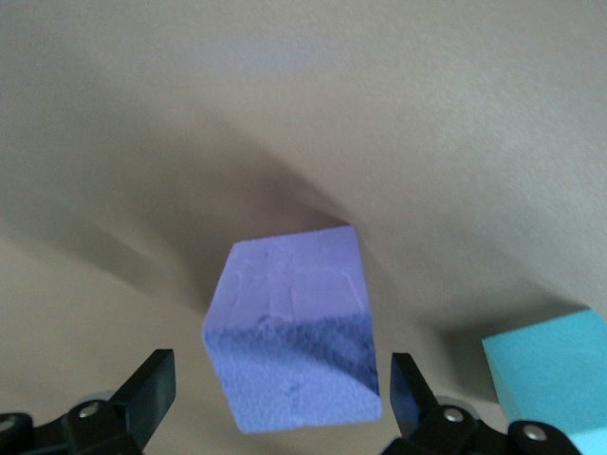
Q: If the light blue block seen at <548, 365> gets picked up only if it is not farther from the camera than the purple block seen at <287, 331>, does the light blue block seen at <548, 365> get picked up?
A: no
Q: Towing the purple block seen at <287, 331> and the light blue block seen at <548, 365> away from the lens together, is the purple block seen at <287, 331> the trailing one?
A: yes
Q: If a divider is placed between the light blue block seen at <548, 365> and the purple block seen at <287, 331>, on which side of it in the image does the light blue block seen at <548, 365> end up, right or left?
A: right
Q: Told to pick the object farther left in the photo, which should the robot choose: the purple block seen at <287, 331> or the light blue block seen at <548, 365>?
A: the purple block
